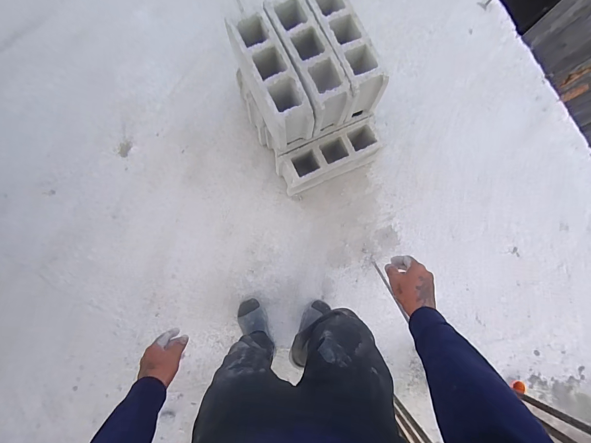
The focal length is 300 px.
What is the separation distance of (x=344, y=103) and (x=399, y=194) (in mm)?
494

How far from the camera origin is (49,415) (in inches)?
41.19

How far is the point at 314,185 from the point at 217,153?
41.4 cm

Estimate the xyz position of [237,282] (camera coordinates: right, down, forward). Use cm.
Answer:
(-22.4, 23.5, 115.6)

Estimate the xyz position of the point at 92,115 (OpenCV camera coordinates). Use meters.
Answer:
(-0.832, -0.431, 1.228)

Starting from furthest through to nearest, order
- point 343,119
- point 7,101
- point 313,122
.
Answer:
point 7,101 → point 343,119 → point 313,122

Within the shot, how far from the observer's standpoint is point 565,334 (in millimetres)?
1190

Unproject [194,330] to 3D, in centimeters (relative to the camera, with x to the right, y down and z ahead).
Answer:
(-38.8, 41.8, 115.3)

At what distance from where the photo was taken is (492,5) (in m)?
1.307

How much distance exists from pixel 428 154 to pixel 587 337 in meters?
0.948

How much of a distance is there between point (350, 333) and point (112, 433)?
0.428 meters

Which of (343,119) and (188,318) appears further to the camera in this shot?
(188,318)

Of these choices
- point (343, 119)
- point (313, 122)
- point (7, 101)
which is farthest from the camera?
point (7, 101)

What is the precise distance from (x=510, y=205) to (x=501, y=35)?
29.27 inches

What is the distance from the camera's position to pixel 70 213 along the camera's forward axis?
1148mm

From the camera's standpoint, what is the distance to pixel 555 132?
4.179ft

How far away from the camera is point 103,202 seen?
116.0 cm

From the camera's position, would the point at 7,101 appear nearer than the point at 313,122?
No

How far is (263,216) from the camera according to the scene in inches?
47.11

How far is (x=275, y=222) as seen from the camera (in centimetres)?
119.7

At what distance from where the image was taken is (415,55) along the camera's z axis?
1.299 meters

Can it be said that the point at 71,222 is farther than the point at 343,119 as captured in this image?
Yes

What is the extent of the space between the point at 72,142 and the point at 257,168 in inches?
29.60
